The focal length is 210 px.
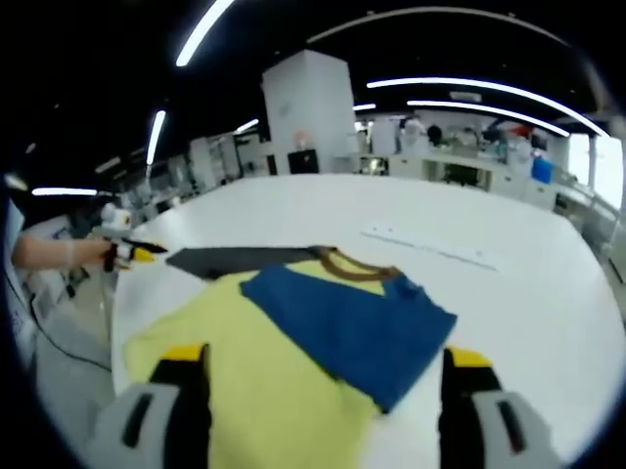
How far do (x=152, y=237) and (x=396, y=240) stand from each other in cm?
98.0

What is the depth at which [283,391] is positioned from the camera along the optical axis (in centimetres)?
16.3

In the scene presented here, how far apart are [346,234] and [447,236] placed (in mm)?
223

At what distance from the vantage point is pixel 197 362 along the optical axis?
2.82 inches

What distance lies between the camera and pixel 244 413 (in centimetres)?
14.0

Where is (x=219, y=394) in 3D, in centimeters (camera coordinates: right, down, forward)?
(-10.8, 15.0, 15.8)

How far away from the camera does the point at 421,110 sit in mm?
4561

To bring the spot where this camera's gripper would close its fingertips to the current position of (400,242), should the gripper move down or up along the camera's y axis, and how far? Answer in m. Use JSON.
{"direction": "up", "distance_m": 0.074}

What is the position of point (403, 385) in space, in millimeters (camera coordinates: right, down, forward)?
(74, 121, 148)

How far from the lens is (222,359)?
0.654ft

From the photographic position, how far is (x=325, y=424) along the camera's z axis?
5.08 inches

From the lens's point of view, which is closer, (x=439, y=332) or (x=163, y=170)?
(x=439, y=332)

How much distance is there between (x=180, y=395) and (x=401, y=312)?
23.6 cm

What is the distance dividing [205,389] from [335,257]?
305 millimetres

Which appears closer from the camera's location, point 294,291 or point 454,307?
point 454,307

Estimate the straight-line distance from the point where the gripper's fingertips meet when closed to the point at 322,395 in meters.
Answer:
0.083

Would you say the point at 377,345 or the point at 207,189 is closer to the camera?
the point at 377,345

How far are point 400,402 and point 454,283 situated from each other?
0.196 m

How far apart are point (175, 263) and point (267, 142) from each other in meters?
3.193

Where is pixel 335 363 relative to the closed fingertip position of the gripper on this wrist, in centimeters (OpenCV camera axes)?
(0.2, 5.5, 5.3)

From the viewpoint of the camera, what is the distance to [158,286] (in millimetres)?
355

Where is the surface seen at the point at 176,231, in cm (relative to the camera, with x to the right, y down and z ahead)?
(-60.8, -8.8, 69.7)

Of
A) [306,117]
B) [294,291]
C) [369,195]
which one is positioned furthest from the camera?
[306,117]

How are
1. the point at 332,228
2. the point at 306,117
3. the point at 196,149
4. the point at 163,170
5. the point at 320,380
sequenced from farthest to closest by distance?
the point at 196,149 > the point at 163,170 > the point at 306,117 > the point at 332,228 > the point at 320,380

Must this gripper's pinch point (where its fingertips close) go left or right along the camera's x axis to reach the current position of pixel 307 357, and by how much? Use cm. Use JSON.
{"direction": "left", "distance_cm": 2.7}

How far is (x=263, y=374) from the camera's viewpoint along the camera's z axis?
18.1cm

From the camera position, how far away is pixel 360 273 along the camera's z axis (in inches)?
12.25
